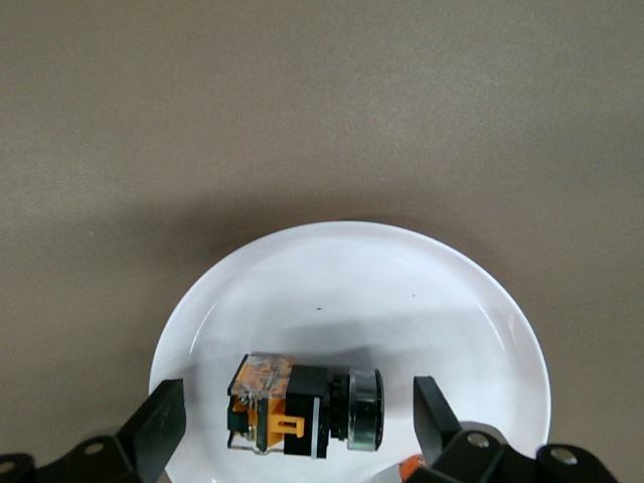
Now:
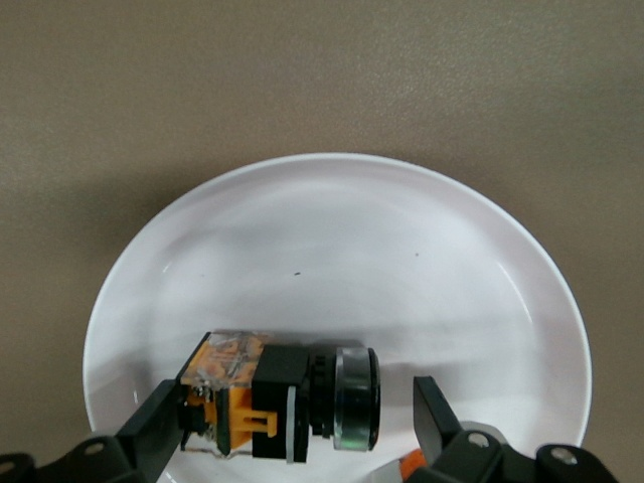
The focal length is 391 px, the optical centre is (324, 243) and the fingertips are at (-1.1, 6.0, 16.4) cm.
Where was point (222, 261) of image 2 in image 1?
[260, 298]
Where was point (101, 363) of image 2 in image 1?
[162, 377]
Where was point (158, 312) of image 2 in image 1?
[208, 337]
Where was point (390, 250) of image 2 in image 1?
[393, 291]
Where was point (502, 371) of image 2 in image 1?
[481, 385]
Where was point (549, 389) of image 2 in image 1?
[519, 399]
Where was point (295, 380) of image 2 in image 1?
[319, 393]
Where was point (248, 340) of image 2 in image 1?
[278, 361]
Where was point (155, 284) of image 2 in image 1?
[206, 315]
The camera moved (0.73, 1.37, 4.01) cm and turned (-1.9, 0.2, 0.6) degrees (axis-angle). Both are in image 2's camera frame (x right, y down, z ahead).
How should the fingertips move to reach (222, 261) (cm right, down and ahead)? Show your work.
Same point in image 1: (260, 298)
Lens distortion: small
Corrected for the turn = (260, 298) rotated by (1.9, -0.2, -0.6) degrees = (259, 286)
Shift in x = 259 - 222 = 37 px
Pixels from centre = 259 - 324 = -65 px
Depth = (focal length × move right - pixels from centre × move ahead) / shift = (391 × 0.73 - (-65) × 4.01) / 37 = (285.43 - (-260.65)) / 37 = 546.08 / 37 = 14.8 cm
Right of the camera = (x - centre x) × depth / focal length = (222 - 324) × 14.8 / 391 = -3.9 cm
Down from the camera = (y - centre y) × depth / focal length = (261 - 243) × 14.8 / 391 = 0.7 cm
Offset = (right, down, depth) - fingertips = (-3.9, 0.7, 14.8) - (-1.1, 6.0, 16.4) = (-2.8, -5.3, -1.6) cm
Between the fingers? no
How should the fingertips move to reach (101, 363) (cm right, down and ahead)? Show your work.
Same point in image 1: (162, 377)
Lens distortion: small
Corrected for the turn = (162, 377) rotated by (1.9, -0.2, -0.6) degrees = (163, 365)
Shift in x = 163 - 101 = 62 px
Pixels from centre = 163 - 324 = -161 px
Depth = (focal length × move right - pixels from centre × move ahead) / shift = (391 × 0.73 - (-161) × 4.01) / 62 = (285.43 - (-645.61)) / 62 = 931.04 / 62 = 15.0 cm
Right of the camera ≈ -8.7 cm
Down from the camera ≈ 4.7 cm
Offset = (right, down, depth) - fingertips = (-8.7, 4.7, 15.0) - (-1.1, 6.0, 16.4) = (-7.6, -1.3, -1.4) cm
Between the fingers? no
